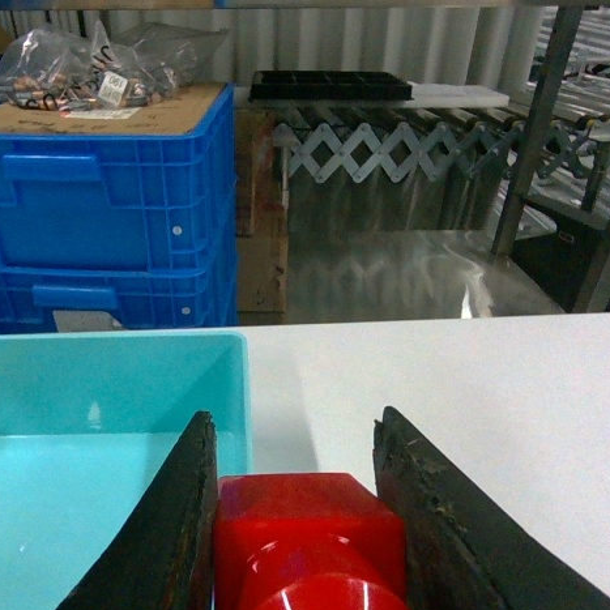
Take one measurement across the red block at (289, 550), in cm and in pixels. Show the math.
True size ≈ 2.9 cm
Edge pixels: (214, 550), (404, 550)
Apparent size = 404 - 214 = 190 px
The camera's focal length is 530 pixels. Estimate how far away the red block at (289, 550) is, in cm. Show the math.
Depth = focal length · true size / apparent size = 530 · 2.9 / 190 = 8.1 cm
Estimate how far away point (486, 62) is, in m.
1.929
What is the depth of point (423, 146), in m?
1.453
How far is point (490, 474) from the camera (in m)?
0.430
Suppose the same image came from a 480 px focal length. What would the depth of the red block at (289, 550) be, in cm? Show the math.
Depth = focal length · true size / apparent size = 480 · 2.9 / 190 = 7.3 cm
